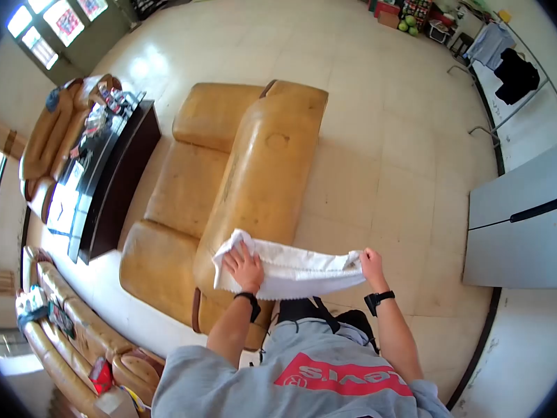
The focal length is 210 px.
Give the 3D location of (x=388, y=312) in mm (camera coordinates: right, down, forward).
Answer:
(280, 266, 447)

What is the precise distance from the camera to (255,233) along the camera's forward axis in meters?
0.742

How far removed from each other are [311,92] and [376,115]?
1.202 m

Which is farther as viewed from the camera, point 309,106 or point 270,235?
point 309,106

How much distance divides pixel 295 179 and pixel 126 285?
1260mm

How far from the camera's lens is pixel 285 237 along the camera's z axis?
76.3 centimetres

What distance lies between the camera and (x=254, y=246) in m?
0.730

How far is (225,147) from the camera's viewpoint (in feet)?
4.071

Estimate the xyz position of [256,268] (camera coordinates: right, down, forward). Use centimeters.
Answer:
(-7.7, 20.4, 70.8)

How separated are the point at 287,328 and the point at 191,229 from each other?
908mm

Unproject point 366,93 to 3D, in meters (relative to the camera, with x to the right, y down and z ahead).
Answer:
(0.882, -1.164, 1.798)

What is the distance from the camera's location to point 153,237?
1.095m

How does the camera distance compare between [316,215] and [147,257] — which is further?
[316,215]

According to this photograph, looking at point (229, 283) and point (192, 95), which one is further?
point (192, 95)

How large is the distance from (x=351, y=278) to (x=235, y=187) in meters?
0.532

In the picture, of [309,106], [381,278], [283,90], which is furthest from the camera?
[283,90]

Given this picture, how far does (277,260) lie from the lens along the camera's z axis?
0.725 meters

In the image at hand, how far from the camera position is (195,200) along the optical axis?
4.044ft

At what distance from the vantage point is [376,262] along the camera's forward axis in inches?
21.91

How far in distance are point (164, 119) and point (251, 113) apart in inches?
57.09

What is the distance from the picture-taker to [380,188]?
5.175 ft

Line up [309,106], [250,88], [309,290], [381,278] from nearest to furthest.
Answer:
[381,278] → [309,290] → [309,106] → [250,88]

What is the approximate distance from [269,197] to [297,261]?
0.798ft
